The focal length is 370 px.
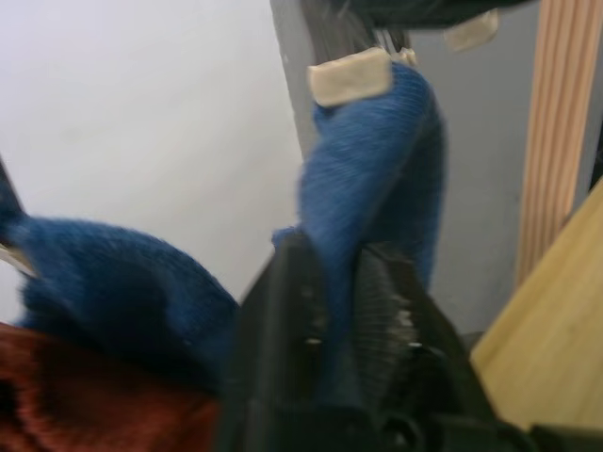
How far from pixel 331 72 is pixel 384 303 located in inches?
2.40

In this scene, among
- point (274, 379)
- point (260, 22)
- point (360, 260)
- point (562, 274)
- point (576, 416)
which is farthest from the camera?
point (260, 22)

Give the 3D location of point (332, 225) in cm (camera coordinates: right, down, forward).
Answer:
(0.7, 0.0, 8.8)

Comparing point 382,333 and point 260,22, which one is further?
point 260,22

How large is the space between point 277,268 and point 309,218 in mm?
18

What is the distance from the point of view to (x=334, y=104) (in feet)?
0.323

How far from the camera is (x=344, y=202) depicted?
0.290 ft

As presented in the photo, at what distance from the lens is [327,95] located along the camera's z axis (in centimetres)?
9.9

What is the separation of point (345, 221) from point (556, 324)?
215 millimetres

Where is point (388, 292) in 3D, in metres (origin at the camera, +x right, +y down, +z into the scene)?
(0.017, 0.013, 0.074)

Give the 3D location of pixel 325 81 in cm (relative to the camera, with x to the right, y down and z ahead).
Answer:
(0.6, -3.8, 9.8)

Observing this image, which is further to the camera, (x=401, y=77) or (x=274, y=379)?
(x=401, y=77)

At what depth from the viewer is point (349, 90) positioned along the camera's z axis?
98 mm

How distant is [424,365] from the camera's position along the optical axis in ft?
0.211

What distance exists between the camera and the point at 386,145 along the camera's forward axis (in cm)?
9.0

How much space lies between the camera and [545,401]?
0.632ft

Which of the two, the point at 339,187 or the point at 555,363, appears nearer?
the point at 339,187

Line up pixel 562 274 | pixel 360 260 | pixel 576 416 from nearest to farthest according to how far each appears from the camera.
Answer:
1. pixel 360 260
2. pixel 576 416
3. pixel 562 274

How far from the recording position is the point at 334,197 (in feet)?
0.293

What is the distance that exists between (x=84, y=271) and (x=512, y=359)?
228 mm

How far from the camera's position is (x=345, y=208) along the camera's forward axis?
0.088 m

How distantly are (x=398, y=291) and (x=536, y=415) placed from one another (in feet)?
0.572
